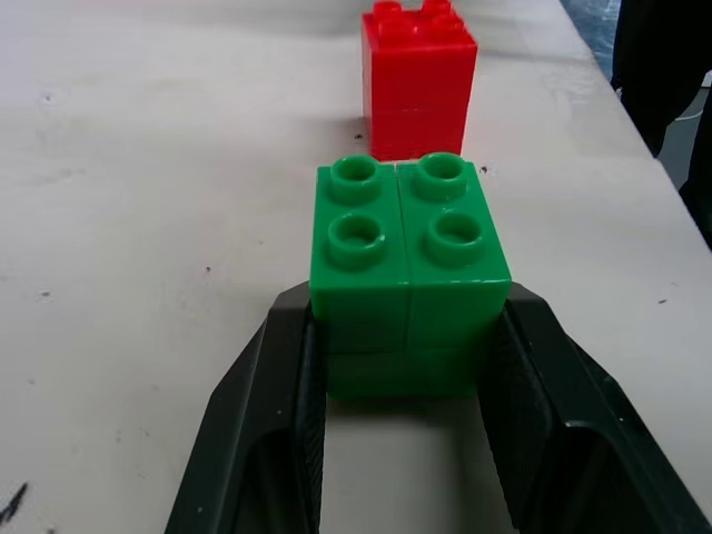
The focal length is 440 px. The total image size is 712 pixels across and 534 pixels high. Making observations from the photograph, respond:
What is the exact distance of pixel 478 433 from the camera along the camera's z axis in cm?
8.2

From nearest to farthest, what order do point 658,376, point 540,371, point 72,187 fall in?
point 540,371, point 658,376, point 72,187

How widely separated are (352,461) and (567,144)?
0.438ft

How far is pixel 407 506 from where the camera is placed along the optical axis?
78 millimetres

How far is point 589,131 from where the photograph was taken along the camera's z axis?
16.1 centimetres

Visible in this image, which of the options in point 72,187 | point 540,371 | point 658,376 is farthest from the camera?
point 72,187

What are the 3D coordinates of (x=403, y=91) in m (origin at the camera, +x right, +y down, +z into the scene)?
(0.014, -0.052, 0.129)

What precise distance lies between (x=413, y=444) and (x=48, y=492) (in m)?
0.069

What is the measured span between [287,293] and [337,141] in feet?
0.268

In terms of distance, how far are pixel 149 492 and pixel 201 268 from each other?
55 mm

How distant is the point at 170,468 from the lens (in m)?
0.082

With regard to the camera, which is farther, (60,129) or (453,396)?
(60,129)

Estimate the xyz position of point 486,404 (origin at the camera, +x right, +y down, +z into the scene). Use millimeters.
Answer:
(26, 27, 86)

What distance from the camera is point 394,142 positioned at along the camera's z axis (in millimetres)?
141

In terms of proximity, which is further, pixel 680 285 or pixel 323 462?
pixel 680 285

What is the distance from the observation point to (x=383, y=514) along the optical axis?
77mm

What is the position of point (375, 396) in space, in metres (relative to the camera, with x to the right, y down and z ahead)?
(0.004, 0.025, 0.086)

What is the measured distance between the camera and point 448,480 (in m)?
0.079

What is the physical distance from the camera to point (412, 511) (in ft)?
0.253

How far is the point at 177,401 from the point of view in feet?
0.297

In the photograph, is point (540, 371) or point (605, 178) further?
point (605, 178)

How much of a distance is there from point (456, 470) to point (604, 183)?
0.110 meters
